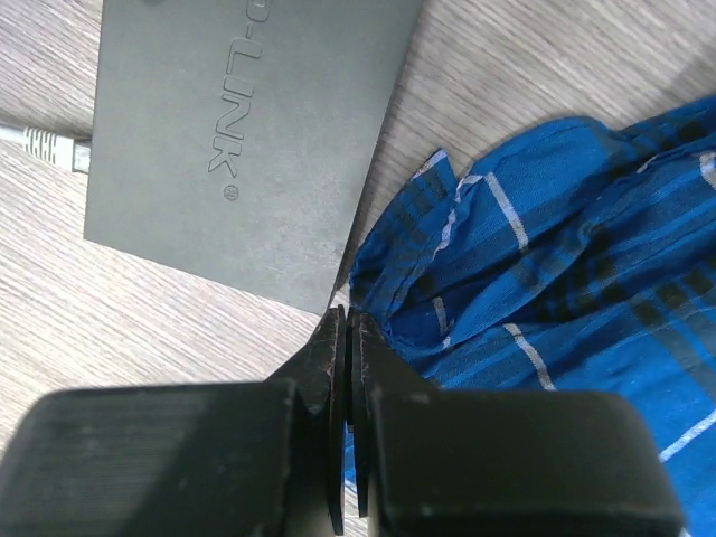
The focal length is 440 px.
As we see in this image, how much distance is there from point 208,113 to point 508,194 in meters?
0.11

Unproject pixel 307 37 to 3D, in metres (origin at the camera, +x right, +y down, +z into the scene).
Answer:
(-0.017, -0.073, 0.138)

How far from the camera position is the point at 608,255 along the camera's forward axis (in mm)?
145

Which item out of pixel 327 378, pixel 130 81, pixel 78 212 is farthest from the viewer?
pixel 78 212

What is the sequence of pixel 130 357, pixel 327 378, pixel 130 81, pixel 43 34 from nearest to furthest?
pixel 327 378 < pixel 130 81 < pixel 43 34 < pixel 130 357

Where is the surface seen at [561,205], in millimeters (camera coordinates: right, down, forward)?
(73, -23, 159)

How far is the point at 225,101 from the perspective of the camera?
0.481ft

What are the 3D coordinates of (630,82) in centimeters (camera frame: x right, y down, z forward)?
(9.6, -6.6, 15.4)

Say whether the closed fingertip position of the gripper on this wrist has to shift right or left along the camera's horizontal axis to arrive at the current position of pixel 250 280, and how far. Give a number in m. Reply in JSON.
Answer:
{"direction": "left", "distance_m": 0.039}

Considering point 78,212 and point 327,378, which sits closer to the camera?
point 327,378

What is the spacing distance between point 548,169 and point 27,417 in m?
0.16

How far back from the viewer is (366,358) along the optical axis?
9.7cm

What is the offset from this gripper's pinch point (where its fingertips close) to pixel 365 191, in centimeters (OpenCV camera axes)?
(0.5, -4.9, 2.7)

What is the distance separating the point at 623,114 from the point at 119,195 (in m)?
0.19

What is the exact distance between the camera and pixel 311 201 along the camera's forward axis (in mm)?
156

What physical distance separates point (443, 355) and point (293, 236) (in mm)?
71

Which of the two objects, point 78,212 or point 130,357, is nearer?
point 78,212

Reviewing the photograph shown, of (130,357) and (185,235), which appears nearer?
(185,235)

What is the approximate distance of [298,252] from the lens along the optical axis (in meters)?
0.16

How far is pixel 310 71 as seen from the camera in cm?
14.2

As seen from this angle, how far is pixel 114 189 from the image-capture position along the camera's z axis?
0.16m

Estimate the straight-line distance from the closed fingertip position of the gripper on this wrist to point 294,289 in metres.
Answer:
0.03

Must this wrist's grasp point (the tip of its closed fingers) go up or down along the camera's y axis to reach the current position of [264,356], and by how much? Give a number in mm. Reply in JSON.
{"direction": "down", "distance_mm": 24}

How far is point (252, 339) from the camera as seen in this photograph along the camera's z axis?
0.669 ft

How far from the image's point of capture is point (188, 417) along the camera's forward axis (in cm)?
3.2

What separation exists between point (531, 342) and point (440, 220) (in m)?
0.06

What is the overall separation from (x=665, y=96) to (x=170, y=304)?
217 millimetres
